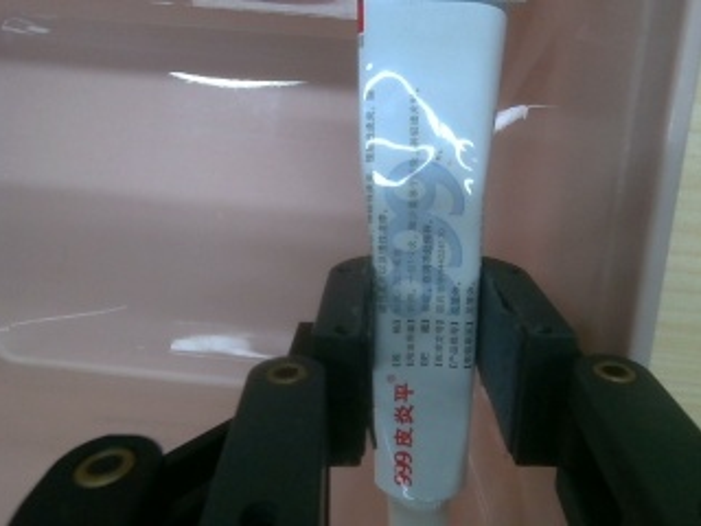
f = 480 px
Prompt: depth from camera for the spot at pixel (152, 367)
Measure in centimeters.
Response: That's 20.4 cm.

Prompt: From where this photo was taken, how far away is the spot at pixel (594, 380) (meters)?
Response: Maybe 0.067 m.

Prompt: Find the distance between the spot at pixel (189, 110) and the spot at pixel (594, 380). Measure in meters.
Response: Straight line: 0.172 m.

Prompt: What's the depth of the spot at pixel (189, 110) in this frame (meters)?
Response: Somewhere near 0.187 m.

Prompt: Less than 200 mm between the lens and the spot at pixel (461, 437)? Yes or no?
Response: Yes.

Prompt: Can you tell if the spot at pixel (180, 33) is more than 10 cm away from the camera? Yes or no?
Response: Yes.

